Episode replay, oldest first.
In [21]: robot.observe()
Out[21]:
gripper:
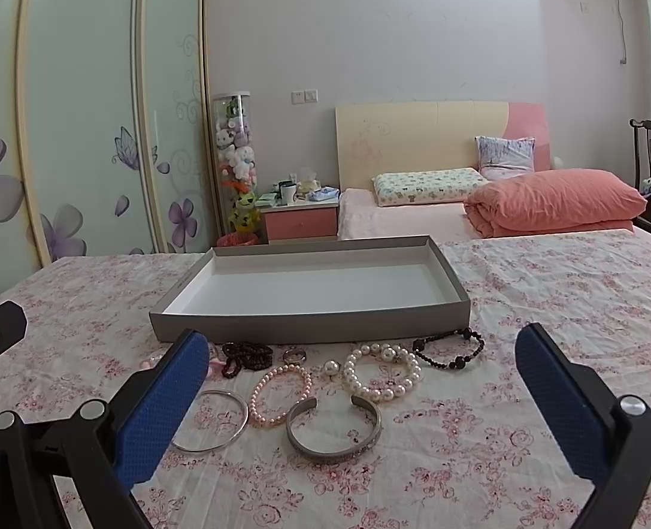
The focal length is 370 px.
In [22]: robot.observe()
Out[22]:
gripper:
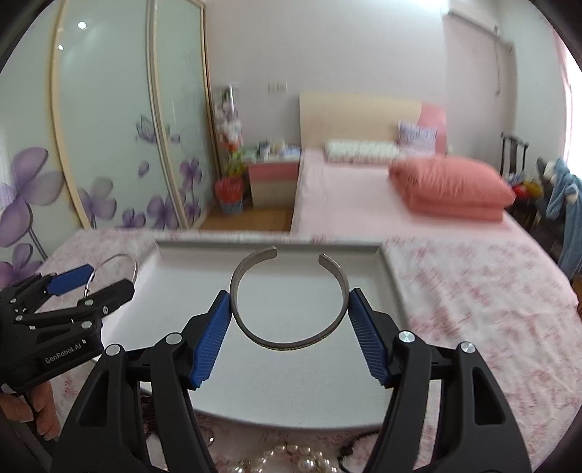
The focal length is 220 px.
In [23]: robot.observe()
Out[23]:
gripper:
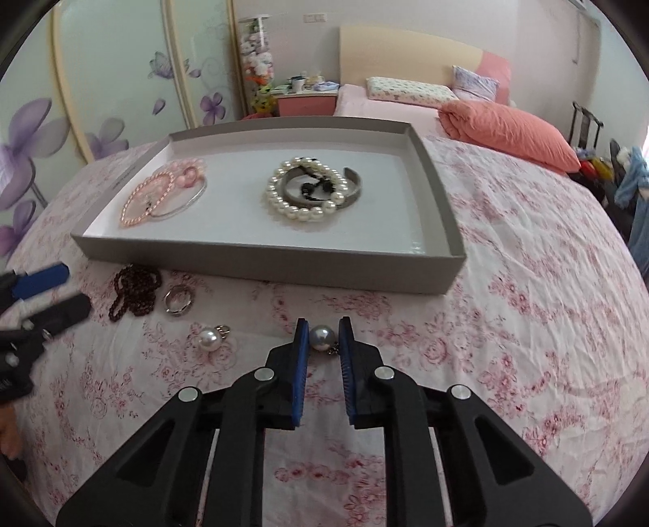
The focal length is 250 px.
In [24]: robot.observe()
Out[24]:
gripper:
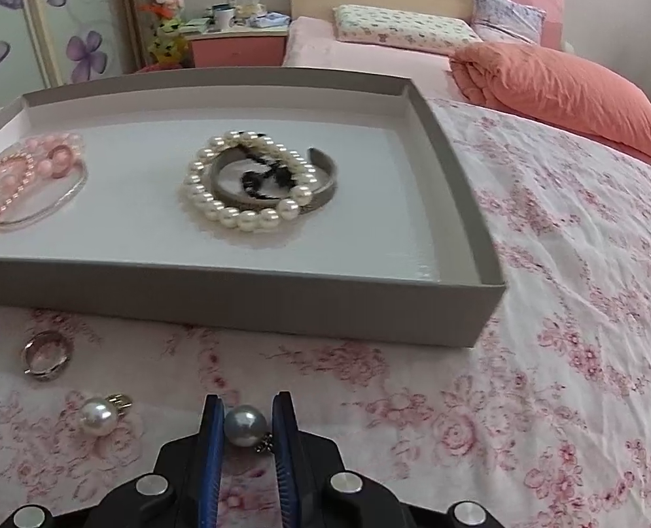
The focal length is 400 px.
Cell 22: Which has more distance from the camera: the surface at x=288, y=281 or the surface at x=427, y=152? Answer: surface at x=427, y=152
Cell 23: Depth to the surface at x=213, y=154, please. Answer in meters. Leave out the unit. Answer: 0.27
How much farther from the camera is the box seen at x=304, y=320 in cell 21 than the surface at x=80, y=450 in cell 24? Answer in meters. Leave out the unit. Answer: 0.24
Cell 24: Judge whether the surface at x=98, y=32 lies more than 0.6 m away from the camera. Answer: Yes.
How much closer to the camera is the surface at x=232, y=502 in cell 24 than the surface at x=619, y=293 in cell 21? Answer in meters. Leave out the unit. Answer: 0.24
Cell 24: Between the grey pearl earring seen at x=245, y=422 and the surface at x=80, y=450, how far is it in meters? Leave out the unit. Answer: 0.06
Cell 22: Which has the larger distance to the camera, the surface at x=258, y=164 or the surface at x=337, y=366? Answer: surface at x=258, y=164
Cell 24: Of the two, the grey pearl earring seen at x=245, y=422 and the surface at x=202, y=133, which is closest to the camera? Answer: grey pearl earring seen at x=245, y=422
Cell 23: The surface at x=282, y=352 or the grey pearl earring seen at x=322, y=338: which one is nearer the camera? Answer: surface at x=282, y=352
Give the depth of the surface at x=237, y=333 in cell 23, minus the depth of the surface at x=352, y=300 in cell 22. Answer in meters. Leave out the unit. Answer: 0.02
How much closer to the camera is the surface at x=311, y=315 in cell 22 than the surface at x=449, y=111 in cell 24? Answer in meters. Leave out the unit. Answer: 0.10
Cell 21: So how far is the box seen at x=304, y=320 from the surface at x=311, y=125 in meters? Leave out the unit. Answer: 2.23
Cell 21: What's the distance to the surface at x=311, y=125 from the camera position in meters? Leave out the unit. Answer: 2.35
